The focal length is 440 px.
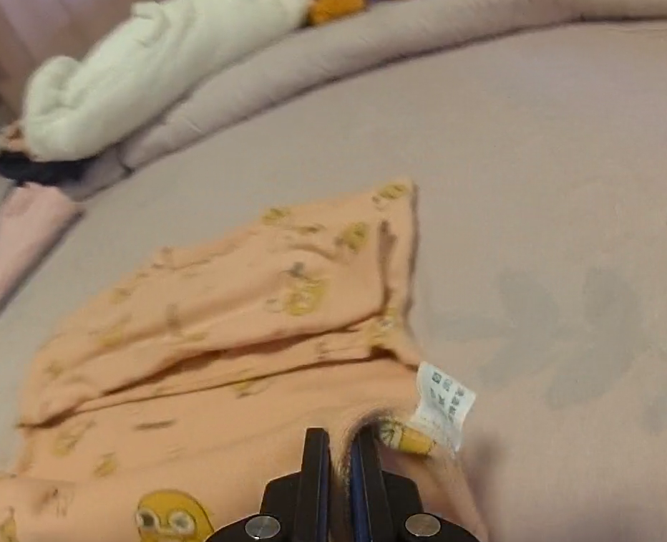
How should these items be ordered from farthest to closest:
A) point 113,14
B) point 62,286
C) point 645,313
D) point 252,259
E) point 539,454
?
point 113,14 > point 62,286 > point 252,259 > point 645,313 > point 539,454

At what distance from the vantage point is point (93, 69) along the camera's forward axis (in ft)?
1.924

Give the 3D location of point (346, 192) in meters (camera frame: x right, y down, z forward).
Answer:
(0.011, -0.064, 0.356)

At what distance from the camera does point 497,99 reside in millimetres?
388

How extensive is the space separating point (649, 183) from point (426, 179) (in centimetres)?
16.7

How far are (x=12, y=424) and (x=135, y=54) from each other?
54.5cm

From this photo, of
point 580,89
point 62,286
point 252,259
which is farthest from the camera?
point 62,286

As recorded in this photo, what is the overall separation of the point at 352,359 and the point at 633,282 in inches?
6.11

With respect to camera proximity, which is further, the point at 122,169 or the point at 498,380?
the point at 122,169

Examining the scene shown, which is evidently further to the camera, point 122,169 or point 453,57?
point 122,169

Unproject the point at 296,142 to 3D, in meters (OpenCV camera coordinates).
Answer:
(-0.041, -0.146, 0.484)

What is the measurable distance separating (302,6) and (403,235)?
616mm

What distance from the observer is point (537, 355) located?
18.7cm

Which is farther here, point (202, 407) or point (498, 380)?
point (202, 407)

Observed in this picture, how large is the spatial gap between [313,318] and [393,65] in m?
0.454

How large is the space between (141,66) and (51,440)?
0.551 metres

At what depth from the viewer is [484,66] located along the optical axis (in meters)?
0.458

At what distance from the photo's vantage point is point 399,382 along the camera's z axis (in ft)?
0.666

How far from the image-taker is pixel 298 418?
0.205 m

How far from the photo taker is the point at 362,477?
3.50 inches

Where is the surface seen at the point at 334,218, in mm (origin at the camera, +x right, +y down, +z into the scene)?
(1, -38, 322)

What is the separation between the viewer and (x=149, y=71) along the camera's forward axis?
0.589m

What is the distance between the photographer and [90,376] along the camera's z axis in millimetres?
283
